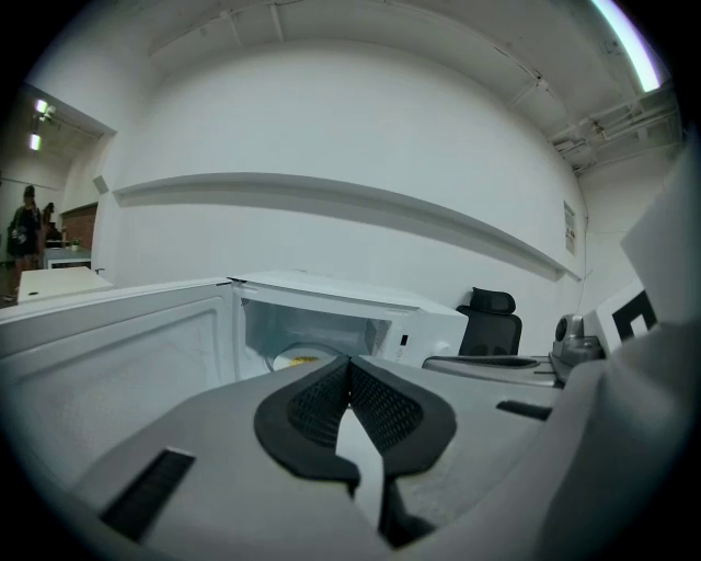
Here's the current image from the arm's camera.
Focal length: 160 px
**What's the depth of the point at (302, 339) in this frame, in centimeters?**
51.7 cm

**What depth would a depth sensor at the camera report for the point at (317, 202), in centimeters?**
93.0 cm

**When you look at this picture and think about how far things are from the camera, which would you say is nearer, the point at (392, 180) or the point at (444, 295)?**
the point at (392, 180)

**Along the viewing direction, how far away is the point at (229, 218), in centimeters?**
89.7 cm

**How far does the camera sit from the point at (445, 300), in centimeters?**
103.9 cm

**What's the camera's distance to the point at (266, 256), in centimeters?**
93.8 cm

